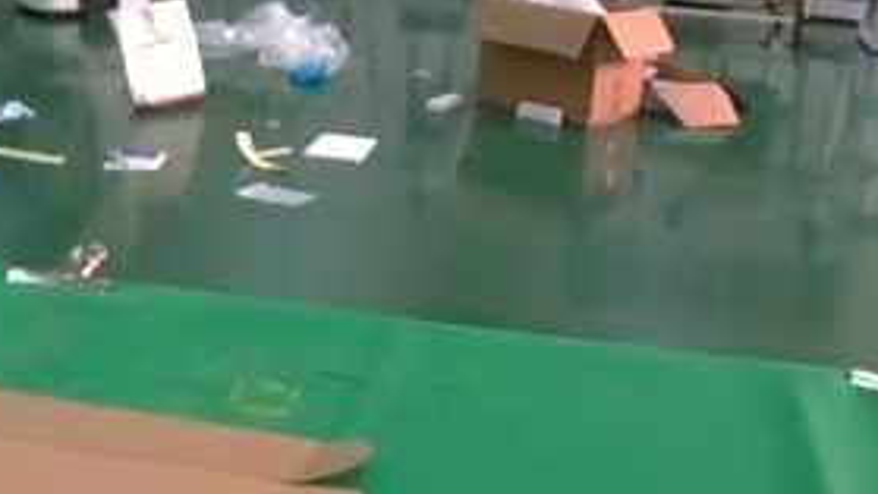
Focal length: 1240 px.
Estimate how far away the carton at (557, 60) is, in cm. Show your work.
Actual span ≈ 64.4 cm
Endpoints: (478, 50), (644, 71)
Apparent span = √((644 − 478)² + (71 − 50)²) = 167 px
Depth = focal length × actual span / apparent span = 1240 × 64.4 / 167 = 478.2 cm
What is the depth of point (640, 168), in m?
4.26
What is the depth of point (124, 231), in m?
3.25
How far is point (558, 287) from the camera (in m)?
3.17
